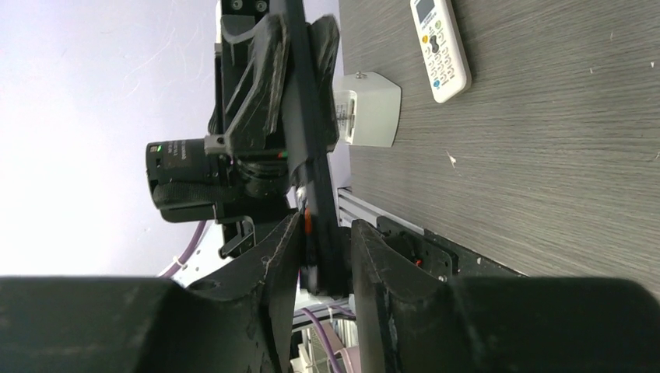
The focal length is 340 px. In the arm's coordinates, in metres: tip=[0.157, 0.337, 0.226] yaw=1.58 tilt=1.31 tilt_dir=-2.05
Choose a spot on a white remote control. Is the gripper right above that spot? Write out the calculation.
White remote control: at (447, 70)
Where the gripper would land: (653, 176)
Error right in the picture ≈ -0.185 m
Error up in the picture ≈ 0.050 m
Picture right, in the arm's axes = (cos(yaw), sin(yaw)) = (cos(1.58), sin(1.58)) = (-0.009, 1.000)
Picture up, in the arm's axes = (-sin(yaw), cos(yaw)) = (-1.000, -0.009)
Move = error right × picture right + error up × picture up = -0.185 × (-0.009, 1.000) + 0.050 × (-1.000, -0.009) = (-0.048, -0.185) m
Goal = tip + move = (0.157, 0.337) + (-0.048, -0.185) = (0.109, 0.152) m
Distance to move = √((-0.048)² + (-0.185)²) = 0.191 m
Lined up (within 0.02 m)? 0.191 ≥ 0.02, so no
